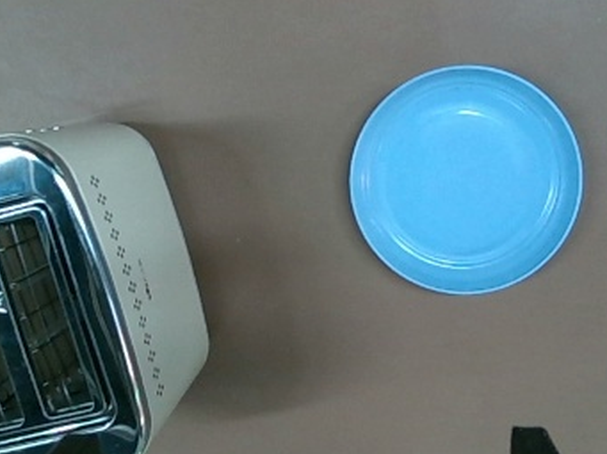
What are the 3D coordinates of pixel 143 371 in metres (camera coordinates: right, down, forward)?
(-0.110, 0.099, 0.495)

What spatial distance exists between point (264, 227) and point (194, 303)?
0.298 feet

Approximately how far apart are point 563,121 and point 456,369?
246mm

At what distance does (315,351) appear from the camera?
654mm

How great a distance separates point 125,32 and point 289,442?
0.410 m

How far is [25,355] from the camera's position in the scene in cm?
48.8

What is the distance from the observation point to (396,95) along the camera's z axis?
578 millimetres

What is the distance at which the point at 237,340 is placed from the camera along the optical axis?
0.661 meters

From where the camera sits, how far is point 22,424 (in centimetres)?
49.3

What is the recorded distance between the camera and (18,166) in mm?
456

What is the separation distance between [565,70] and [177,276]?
0.376 meters

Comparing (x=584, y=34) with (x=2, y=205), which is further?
(x=584, y=34)

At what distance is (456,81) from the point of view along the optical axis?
0.574m

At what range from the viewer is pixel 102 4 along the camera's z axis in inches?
24.08

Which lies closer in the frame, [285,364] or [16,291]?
[16,291]

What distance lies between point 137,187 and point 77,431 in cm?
18.6

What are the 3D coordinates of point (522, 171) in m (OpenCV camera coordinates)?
(0.191, -0.048, 0.587)

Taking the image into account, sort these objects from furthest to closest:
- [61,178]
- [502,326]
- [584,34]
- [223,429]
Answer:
1. [223,429]
2. [502,326]
3. [584,34]
4. [61,178]

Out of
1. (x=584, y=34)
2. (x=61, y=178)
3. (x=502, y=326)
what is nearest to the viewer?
(x=61, y=178)

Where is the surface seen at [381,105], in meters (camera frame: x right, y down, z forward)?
(0.067, -0.104, 0.581)

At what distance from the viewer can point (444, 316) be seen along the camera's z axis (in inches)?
24.89

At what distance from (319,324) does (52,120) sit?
12.10 inches

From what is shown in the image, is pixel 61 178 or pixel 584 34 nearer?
pixel 61 178
